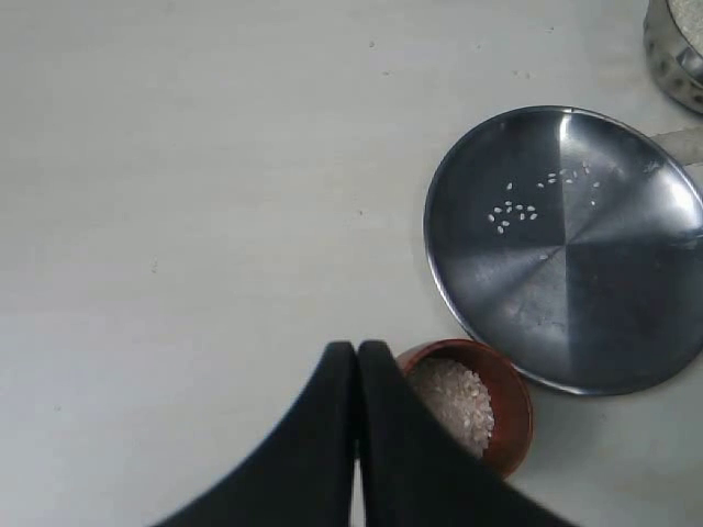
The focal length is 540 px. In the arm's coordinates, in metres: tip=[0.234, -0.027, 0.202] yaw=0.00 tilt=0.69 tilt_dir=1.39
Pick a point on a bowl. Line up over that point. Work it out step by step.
Bowl: at (674, 63)
Spot straight below the gripper: (301, 404)
Gap right in the picture ~ 0.253 m
Gap up in the picture ~ 0.230 m
Picture right, in the arm's axes = (cos(yaw), sin(yaw)) = (cos(0.00), sin(0.00)) = (1.000, 0.000)
Picture up, in the arm's axes = (-sin(yaw), cos(yaw)) = (0.000, 1.000)
Move = gap right * picture right + gap up * picture up = 0.253 * (1.000, 0.000) + 0.230 * (0.000, 1.000) = (0.253, 0.230) m
New position = tip + move = (0.234, -0.027) + (0.253, 0.230) = (0.487, 0.203) m
Length of the move = sqrt(0.253**2 + 0.230**2) = 0.342 m
Lined up before moving (within 0.02 m)? 0.342 >= 0.02, so no
